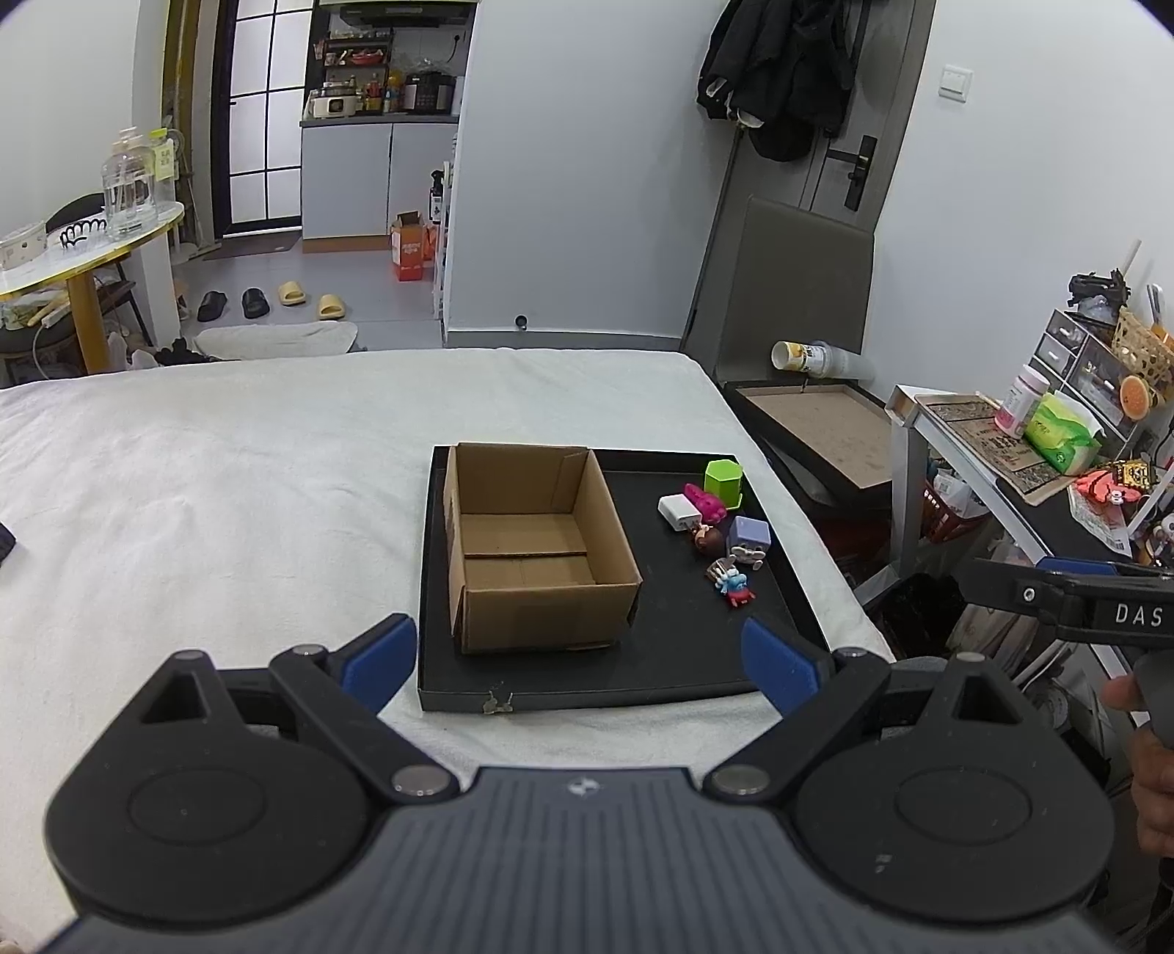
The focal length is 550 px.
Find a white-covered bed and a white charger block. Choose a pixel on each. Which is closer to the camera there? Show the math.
White-covered bed: at (221, 500), depth: about 58.0 cm
White charger block: at (679, 511), depth: about 65.7 cm
Depths: 58.0 < 65.7
Closer: white-covered bed
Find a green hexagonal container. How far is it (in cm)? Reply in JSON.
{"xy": [723, 483], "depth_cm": 67.2}
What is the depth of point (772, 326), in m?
1.095
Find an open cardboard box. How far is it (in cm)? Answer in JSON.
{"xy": [540, 547], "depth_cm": 59.6}
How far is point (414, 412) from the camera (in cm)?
77.6
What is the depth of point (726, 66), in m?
1.143
